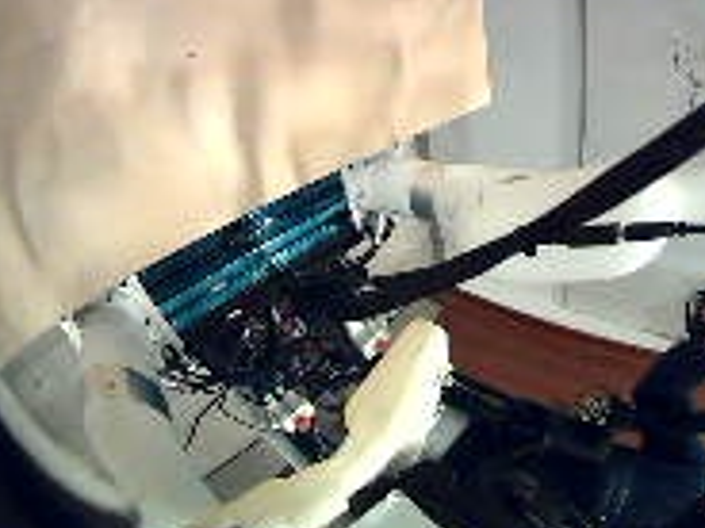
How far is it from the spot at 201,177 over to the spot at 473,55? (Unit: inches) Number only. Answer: 22.6
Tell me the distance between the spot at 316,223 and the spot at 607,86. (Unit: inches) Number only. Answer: 39.4
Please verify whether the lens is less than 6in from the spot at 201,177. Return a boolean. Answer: false
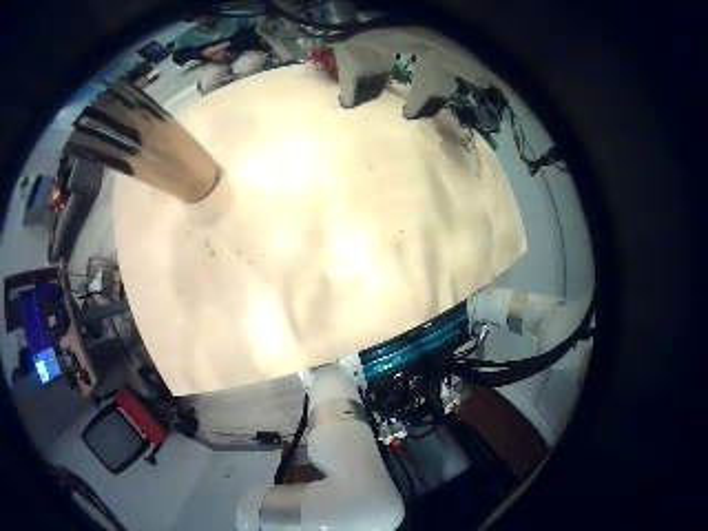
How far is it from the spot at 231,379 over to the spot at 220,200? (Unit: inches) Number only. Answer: 14.8
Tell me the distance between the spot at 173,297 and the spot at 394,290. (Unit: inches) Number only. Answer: 17.6
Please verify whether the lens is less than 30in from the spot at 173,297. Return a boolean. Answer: true
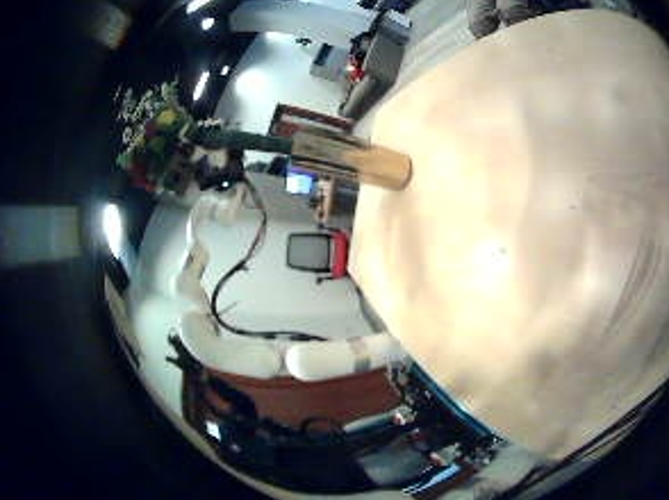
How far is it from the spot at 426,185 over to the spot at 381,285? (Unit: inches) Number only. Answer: 12.6
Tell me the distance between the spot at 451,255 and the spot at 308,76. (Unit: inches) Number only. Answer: 198.3
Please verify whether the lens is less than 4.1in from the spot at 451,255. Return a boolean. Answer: false
